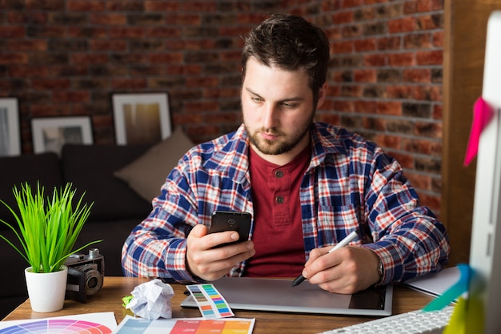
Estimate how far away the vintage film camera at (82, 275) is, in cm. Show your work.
Endpoints: (84, 254), (84, 302)
Physical size ≈ 10.8 cm
Apparent size = 302 - 254 = 48 px
Focal length ≈ 640 px
Depth = focal length · physical size / apparent size = 640 · 10.8 / 48 = 144.0 cm
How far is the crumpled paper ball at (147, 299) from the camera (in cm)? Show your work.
Endpoints: (125, 306), (171, 306)
Physical size ≈ 9.2 cm
Apparent size = 171 - 125 = 46 px
Depth = focal length · physical size / apparent size = 640 · 9.2 / 46 = 128.0 cm
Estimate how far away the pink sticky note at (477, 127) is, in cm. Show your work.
Endpoints: (480, 96), (468, 165)
Physical size ≈ 8.0 cm
Apparent size = √((480 - 468)² + (165 - 96)²) = 70 px
Depth = focal length · physical size / apparent size = 640 · 8.0 / 70 = 73.1 cm
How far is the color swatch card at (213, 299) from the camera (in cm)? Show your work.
Endpoints: (186, 285), (234, 316)
Physical size ≈ 12.0 cm
Apparent size = √((234 - 186)² + (316 - 285)²) = 57 px
Depth = focal length · physical size / apparent size = 640 · 12.0 / 57 = 134.7 cm
